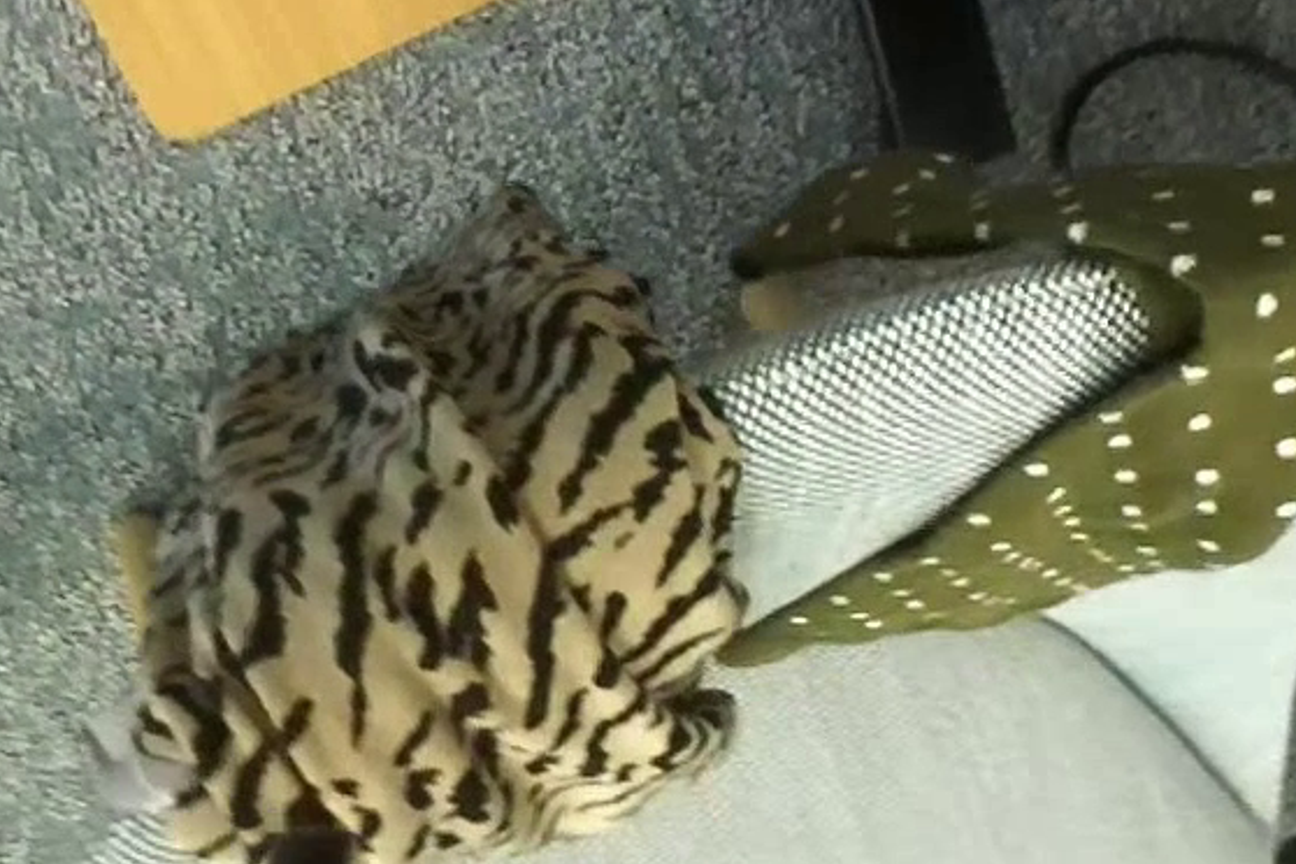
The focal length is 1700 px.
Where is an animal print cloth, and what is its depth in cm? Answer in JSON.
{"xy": [433, 595], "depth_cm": 27.2}
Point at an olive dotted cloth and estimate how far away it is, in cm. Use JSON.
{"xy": [1280, 254], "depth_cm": 27.9}
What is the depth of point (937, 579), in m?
0.369
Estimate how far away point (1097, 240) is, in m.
0.285
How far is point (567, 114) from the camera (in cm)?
107.7
